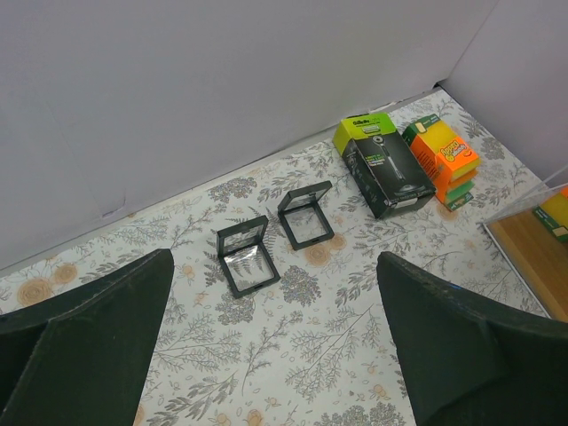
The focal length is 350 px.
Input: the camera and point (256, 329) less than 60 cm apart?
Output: yes
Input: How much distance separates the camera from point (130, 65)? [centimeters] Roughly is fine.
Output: 31 cm
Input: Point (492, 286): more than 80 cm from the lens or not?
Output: no
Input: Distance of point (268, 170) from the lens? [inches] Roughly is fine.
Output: 21 in
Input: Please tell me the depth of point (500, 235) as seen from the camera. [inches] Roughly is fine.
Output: 21 in
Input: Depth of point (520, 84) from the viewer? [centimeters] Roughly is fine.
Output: 59 cm
